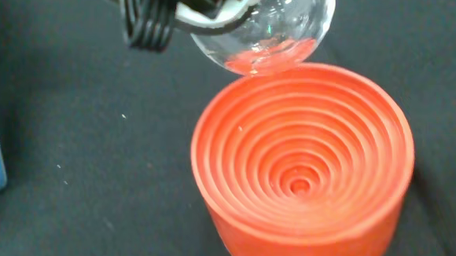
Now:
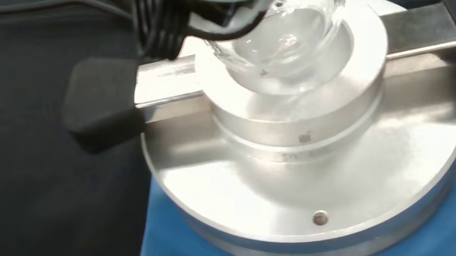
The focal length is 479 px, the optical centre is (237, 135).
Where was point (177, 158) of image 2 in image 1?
out of view
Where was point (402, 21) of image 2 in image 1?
out of view
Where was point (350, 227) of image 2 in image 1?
out of view
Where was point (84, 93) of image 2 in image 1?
out of view
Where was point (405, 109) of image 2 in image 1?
out of view
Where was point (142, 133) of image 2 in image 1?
out of view
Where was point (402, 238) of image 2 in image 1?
out of view
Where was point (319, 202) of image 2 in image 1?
out of view
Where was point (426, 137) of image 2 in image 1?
out of view
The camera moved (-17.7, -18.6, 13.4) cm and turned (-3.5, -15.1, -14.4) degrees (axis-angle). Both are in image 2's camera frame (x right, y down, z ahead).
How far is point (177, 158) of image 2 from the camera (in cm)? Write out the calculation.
Same point in image 1: out of view, so can't triangulate
Depth by eye ≈ 20.3 cm
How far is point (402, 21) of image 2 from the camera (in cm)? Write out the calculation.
Same point in image 1: out of view, so can't triangulate
Depth by eye ≈ 19.5 cm
